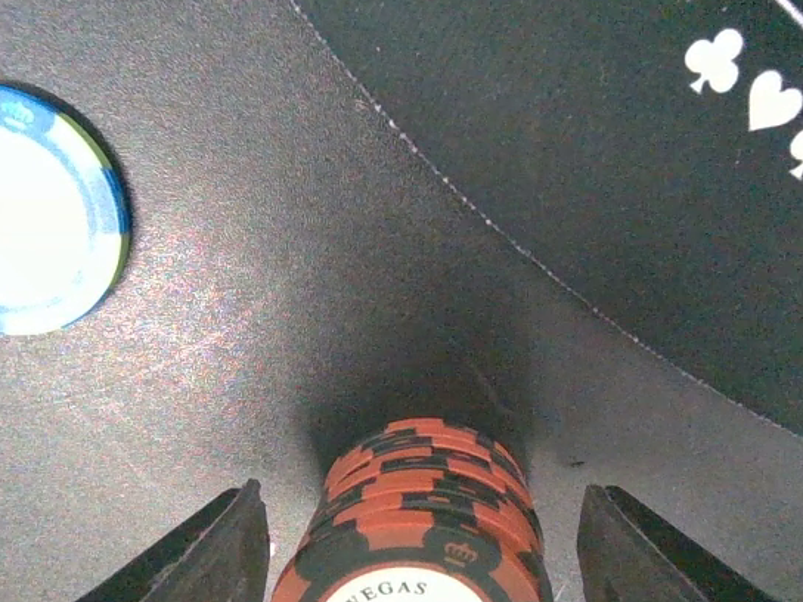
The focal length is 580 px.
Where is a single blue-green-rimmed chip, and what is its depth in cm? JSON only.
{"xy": [22, 204], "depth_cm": 9.1}
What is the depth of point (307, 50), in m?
0.09
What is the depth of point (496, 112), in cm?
8.7
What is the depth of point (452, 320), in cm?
9.9
